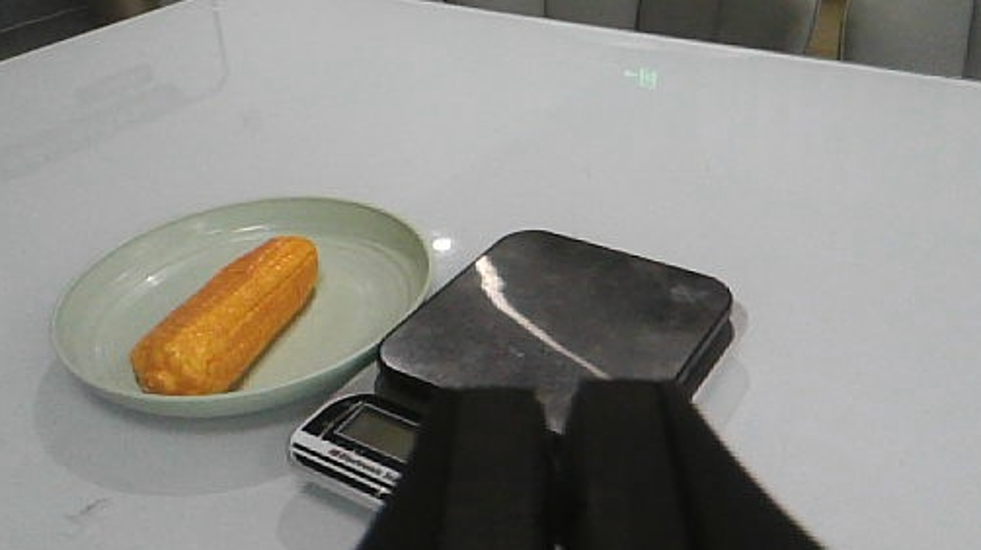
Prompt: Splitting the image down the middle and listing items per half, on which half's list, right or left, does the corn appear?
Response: Left

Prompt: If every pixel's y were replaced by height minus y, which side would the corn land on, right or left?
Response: Left

